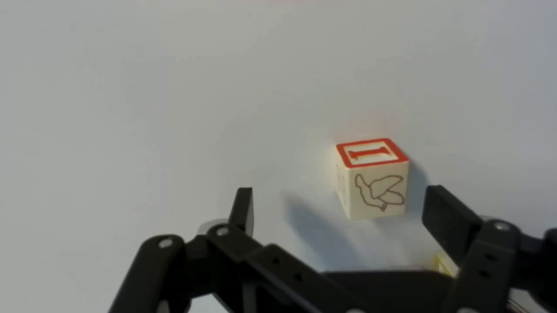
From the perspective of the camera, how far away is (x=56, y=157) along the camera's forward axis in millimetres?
168

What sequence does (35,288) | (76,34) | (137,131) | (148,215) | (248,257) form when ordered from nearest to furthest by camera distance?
(248,257), (76,34), (137,131), (148,215), (35,288)

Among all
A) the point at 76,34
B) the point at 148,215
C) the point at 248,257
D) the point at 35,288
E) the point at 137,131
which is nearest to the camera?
the point at 248,257

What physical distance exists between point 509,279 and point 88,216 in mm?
198

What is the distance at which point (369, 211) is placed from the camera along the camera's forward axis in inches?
6.07

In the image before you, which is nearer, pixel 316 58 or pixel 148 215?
pixel 316 58

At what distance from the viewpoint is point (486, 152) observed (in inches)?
7.02

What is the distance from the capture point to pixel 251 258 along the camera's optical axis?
0.09 meters

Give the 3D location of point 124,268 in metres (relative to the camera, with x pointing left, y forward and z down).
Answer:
(0.099, 0.202, 0.070)

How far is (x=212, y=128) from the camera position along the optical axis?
0.17m

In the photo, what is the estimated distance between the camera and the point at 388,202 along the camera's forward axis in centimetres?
15.3

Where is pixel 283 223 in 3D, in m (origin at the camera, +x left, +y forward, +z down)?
(-0.002, 0.193, 0.039)

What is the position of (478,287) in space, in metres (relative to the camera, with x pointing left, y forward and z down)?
(-0.049, 0.078, 0.032)

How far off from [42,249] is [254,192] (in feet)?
0.44

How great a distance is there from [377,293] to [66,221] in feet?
0.59

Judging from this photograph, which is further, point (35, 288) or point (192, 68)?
point (35, 288)

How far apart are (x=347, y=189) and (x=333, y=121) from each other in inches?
1.47

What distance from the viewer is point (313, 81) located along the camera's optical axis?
0.16m

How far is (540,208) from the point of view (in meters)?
0.20

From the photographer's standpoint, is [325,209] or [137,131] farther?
[325,209]

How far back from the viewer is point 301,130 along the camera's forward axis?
167mm

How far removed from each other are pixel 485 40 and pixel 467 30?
0.035 ft

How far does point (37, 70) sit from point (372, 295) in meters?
0.17
